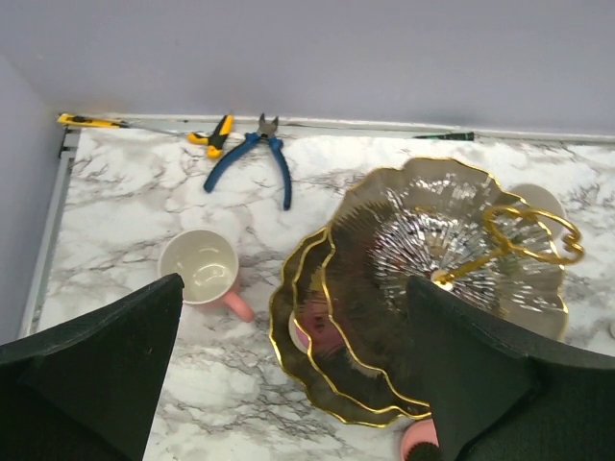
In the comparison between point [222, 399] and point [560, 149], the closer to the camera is point [222, 399].
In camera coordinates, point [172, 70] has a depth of 19.4 in.
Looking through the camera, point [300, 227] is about 20.6 in away.
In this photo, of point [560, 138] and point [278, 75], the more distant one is point [560, 138].
